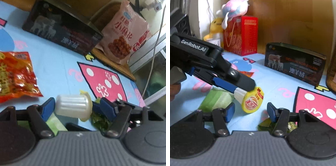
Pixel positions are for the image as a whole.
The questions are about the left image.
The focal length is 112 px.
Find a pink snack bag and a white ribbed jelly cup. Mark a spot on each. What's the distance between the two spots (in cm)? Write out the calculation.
Pink snack bag: at (124, 33), depth ≈ 39.0 cm
White ribbed jelly cup: at (73, 105), depth ≈ 13.8 cm
Difference across the image ≈ 26.7 cm
Depth difference = 39.0 - 13.8 = 25.2 cm
Straight-line distance = √(difference across the image² + depth difference²) = √(26.7² + 25.2²) = 36.7 cm
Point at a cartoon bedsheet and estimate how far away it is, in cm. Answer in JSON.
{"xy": [52, 60], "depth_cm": 22.6}
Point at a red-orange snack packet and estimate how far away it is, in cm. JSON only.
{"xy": [11, 77], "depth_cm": 12.9}
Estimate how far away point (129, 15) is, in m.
0.360
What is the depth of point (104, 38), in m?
0.415
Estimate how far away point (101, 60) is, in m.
0.381
